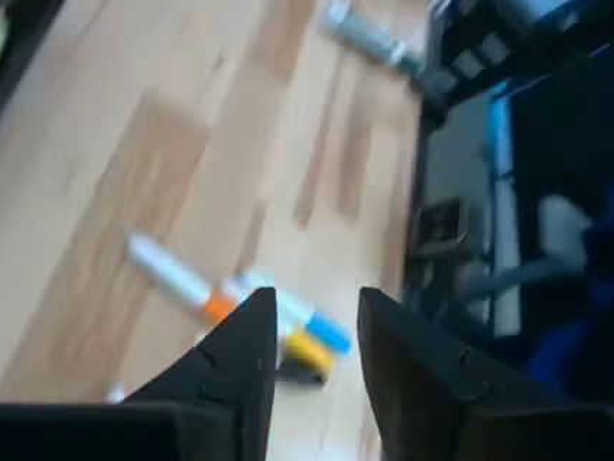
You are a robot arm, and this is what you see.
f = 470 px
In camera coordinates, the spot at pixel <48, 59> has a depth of 0.23 m.
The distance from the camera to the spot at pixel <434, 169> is 0.45 m.
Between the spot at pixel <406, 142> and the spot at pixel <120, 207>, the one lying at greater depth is the spot at pixel <406, 142>.
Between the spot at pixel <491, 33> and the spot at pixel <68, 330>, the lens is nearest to the spot at pixel <68, 330>.
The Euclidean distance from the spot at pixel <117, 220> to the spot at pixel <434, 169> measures 0.31 m.
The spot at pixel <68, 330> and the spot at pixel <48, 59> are 0.14 m apart.
